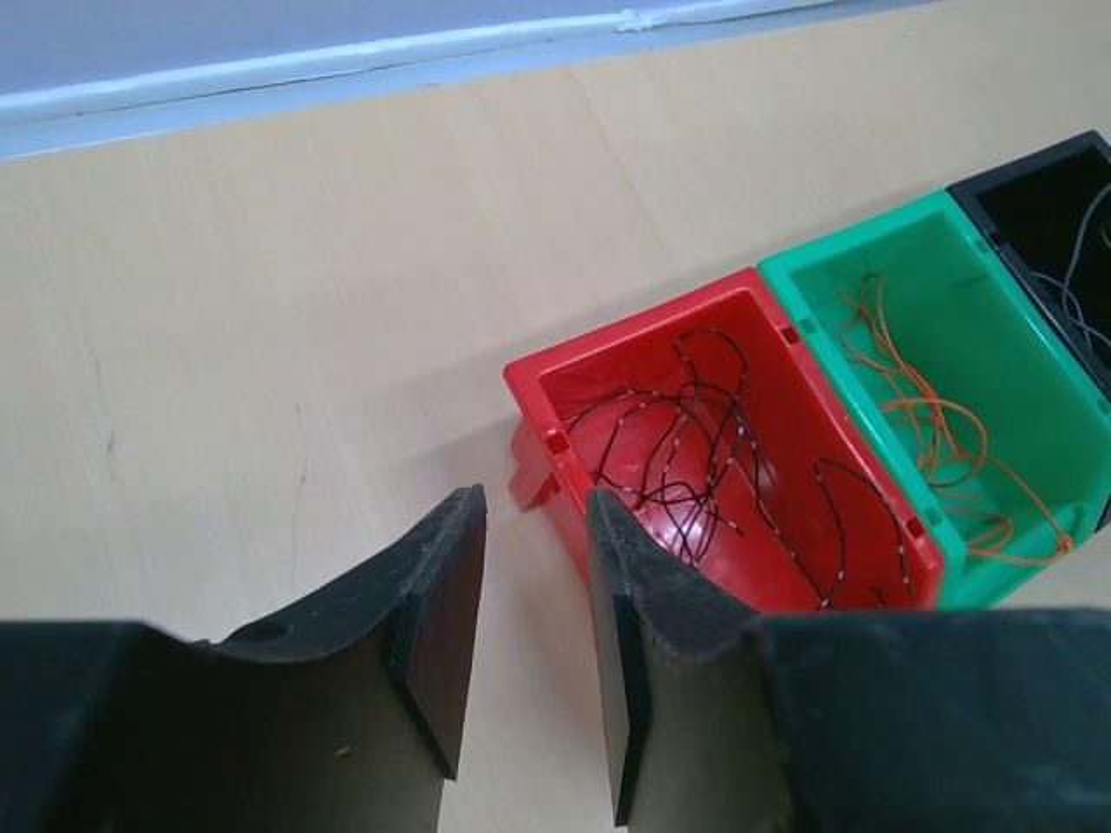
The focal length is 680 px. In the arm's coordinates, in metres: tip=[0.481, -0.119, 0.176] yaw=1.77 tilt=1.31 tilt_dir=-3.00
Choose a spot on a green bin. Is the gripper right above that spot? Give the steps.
Green bin: pixel (966, 328)
Spot straight below the gripper: (483, 608)
Gap right in the picture ≈ 0.226 m
Gap up in the picture ≈ 0.128 m
Picture right, in the arm's axes = (cos(yaw), sin(yaw)) = (cos(1.77), sin(1.77)) = (-0.198, 0.980)
Picture up, in the arm's axes = (-sin(yaw), cos(yaw)) = (-0.980, -0.198)
Move = gap right × picture right + gap up × picture up = 0.226 × (-0.198, 0.980) + 0.128 × (-0.980, -0.198) = (-0.170, 0.196) m
Goal = tip + move = (0.481, -0.119) + (-0.170, 0.196) = (0.311, 0.077) m
Length of the move = √((-0.170)² + 0.196²) = 0.259 m
Lined up (within 0.02 m)? 0.259 ≥ 0.02, so no
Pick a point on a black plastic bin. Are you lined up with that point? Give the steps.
Black plastic bin: pixel (1032, 203)
Spot straight below the gripper: (483, 608)
Gap right in the picture ≈ 0.283 m
Gap up in the picture ≈ 0.207 m
Picture right, in the arm's axes = (cos(yaw), sin(yaw)) = (cos(1.77), sin(1.77)) = (-0.198, 0.980)
Picture up, in the arm's axes = (-sin(yaw), cos(yaw)) = (-0.980, -0.198)
Move = gap right × picture right + gap up × picture up = 0.283 × (-0.198, 0.980) + 0.207 × (-0.980, -0.198) = (-0.259, 0.236) m
Goal = tip + move = (0.481, -0.119) + (-0.259, 0.236) = (0.222, 0.117) m
Length of the move = √((-0.259)² + 0.236²) = 0.350 m
Lined up (within 0.02 m)? 0.350 ≥ 0.02, so no
